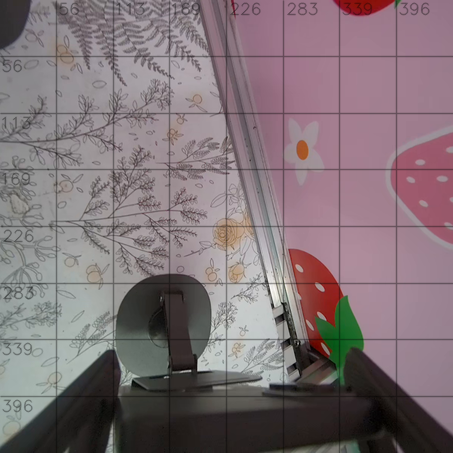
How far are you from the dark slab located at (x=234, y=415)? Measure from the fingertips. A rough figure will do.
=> 4 cm.
